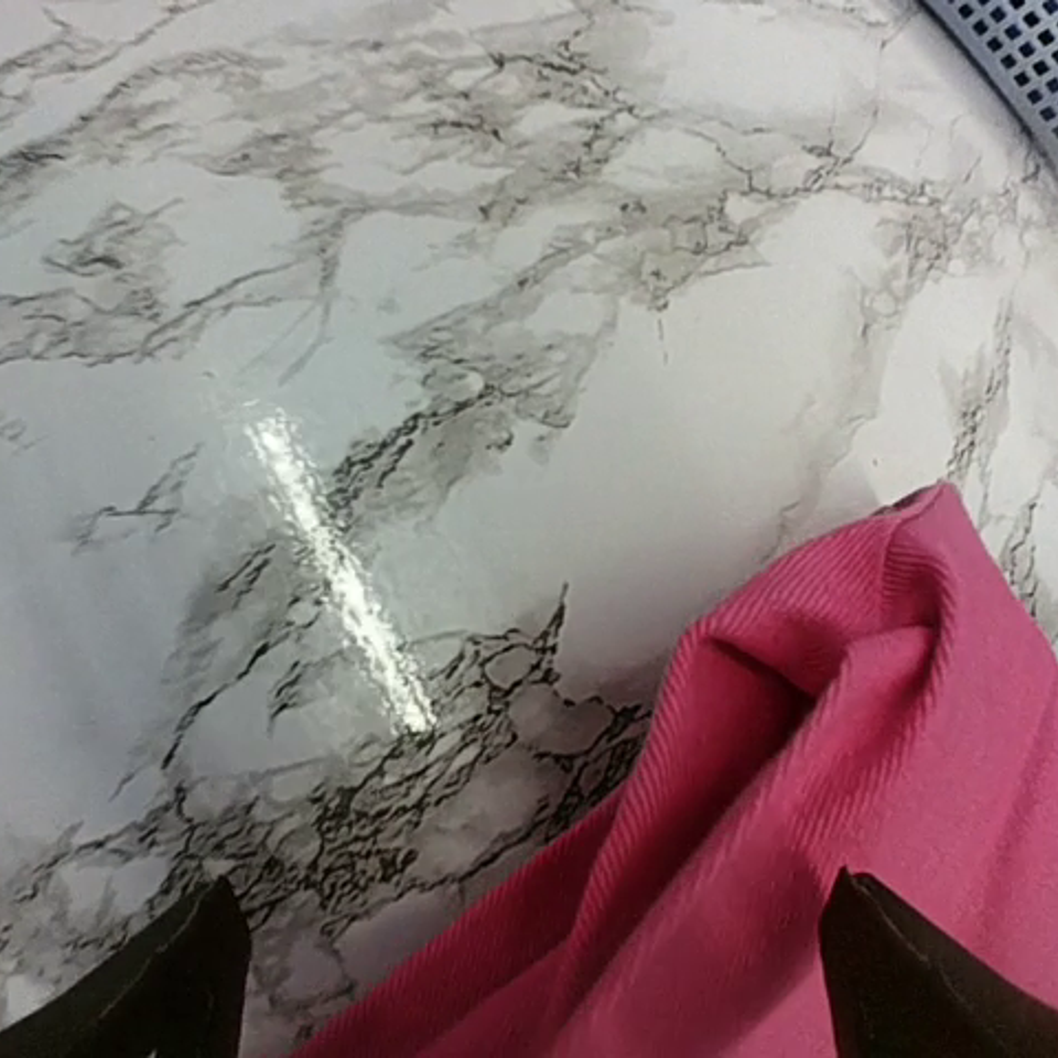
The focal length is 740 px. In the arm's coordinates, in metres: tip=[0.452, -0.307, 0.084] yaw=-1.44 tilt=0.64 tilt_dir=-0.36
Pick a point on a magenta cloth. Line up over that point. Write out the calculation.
Magenta cloth: at (862, 715)
Where the gripper would land: (433, 817)
Gap right in the picture ≈ 0.062 m
Gap up in the picture ≈ 0.025 m
Picture right, in the arm's axes = (cos(yaw), sin(yaw)) = (cos(-1.44), sin(-1.44)) = (0.130, -0.991)
Picture up, in the arm's axes = (-sin(yaw), cos(yaw)) = (0.991, 0.130)
Move = gap right * picture right + gap up * picture up = 0.062 * (0.130, -0.991) + 0.025 * (0.991, 0.130) = (0.033, -0.058) m
Target = tip + move = (0.452, -0.307) + (0.033, -0.058) = (0.485, -0.365) m
Length of the move = sqrt(0.033^2 + (-0.058)^2) = 0.067 m
Lined up before the move (within 0.02 m)? 0.067 >= 0.02, so no
